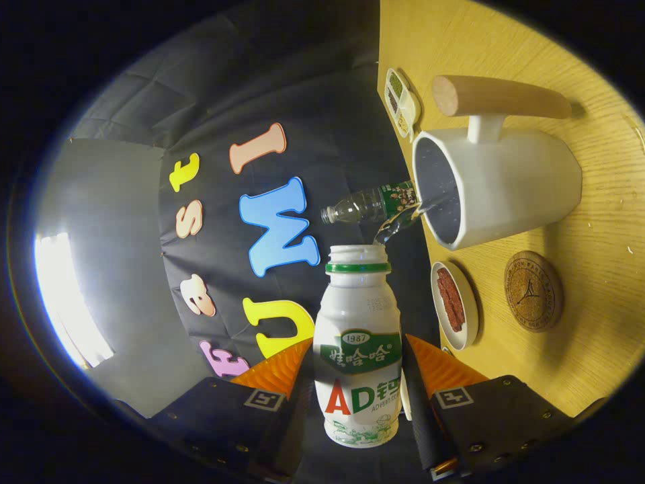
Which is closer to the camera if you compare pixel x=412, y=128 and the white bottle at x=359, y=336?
white bottle at x=359, y=336

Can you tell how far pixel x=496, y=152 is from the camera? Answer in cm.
7.3

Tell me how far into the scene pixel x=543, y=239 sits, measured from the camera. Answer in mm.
105

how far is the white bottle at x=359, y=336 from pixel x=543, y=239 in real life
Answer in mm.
161

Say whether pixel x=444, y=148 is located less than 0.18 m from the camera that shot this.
yes

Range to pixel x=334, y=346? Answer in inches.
4.0

